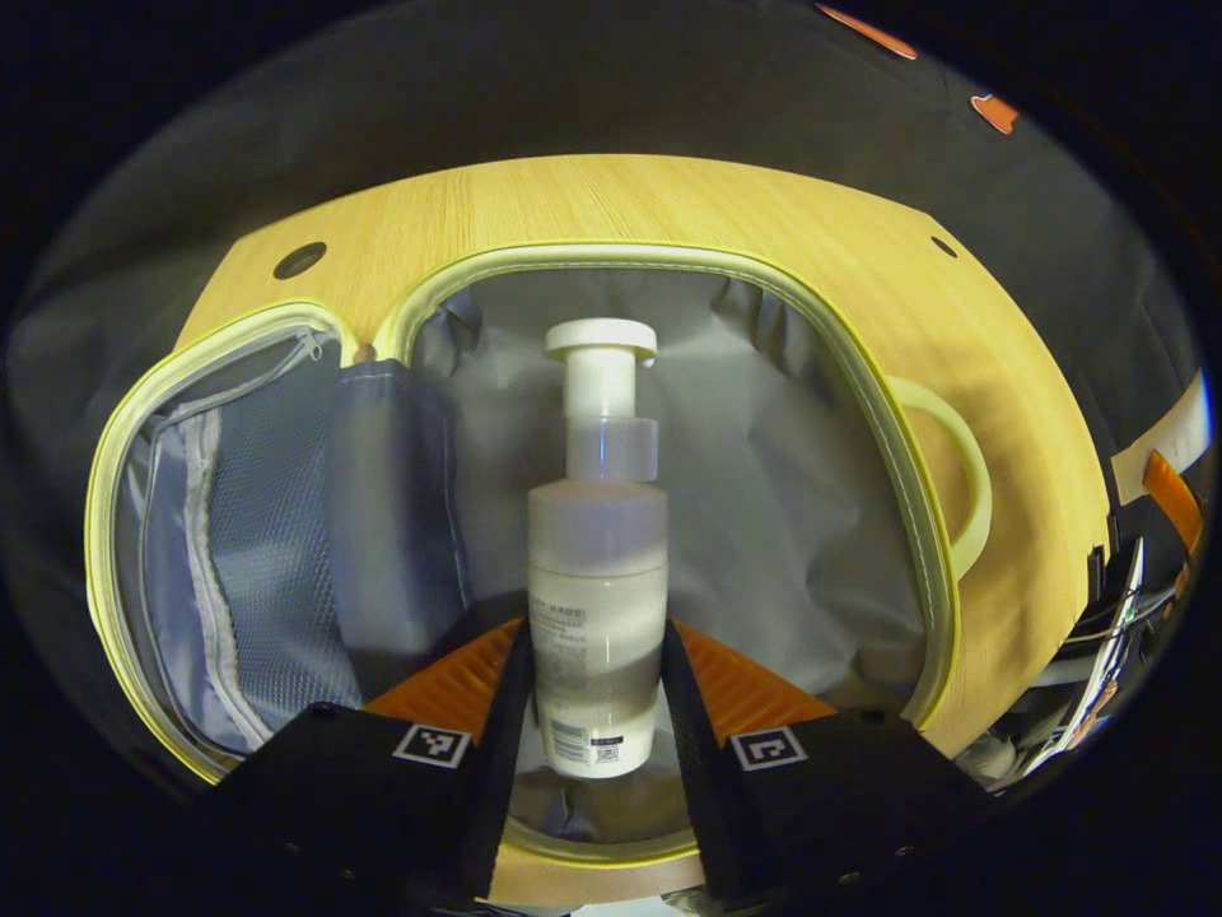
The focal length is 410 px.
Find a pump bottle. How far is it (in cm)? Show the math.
Location: (597, 600)
Edges: (529, 548), (668, 550)
Size in pixels = sqrt((668 - 529)^2 + (550 - 548)^2) = 139 px
Physical size ≈ 4.2 cm
Distance from the camera = focal length * physical size / size in pixels = 410 * 4.2 / 139 = 12.4 cm
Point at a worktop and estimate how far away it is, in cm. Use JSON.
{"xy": [601, 204], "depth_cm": 30.0}
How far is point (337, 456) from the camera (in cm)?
13.4
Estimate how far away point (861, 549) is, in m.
0.176
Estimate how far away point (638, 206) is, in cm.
30.0
